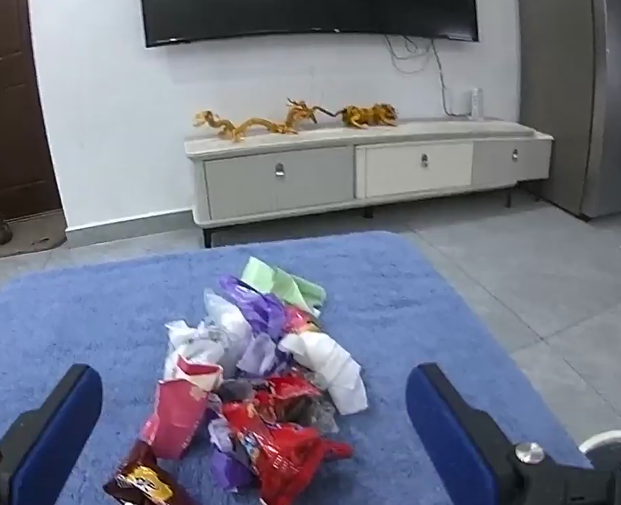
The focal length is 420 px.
1. what is distance between the point at [295, 402] and the point at [352, 229]
[cm] Roughly is fine.
153 cm
2. What's the range from the camera to the point at [295, 402] (cm)? Roughly is fine.
27 cm
3. Guess how far the point at [49, 177] is from the lens. [cm] Roughly is fine.
202 cm
